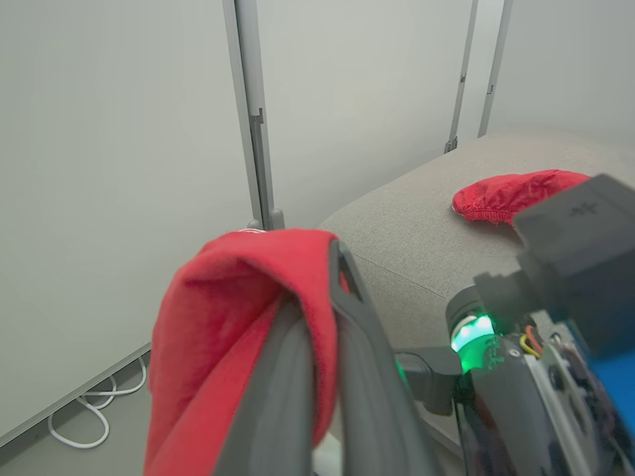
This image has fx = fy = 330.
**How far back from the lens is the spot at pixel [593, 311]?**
2.6 inches

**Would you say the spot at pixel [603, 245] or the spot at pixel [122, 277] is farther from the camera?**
the spot at pixel [122, 277]

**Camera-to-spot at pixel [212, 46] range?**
24.2 inches

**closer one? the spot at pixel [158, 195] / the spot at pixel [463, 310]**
the spot at pixel [463, 310]

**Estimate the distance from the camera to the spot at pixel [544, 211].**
3.2 inches

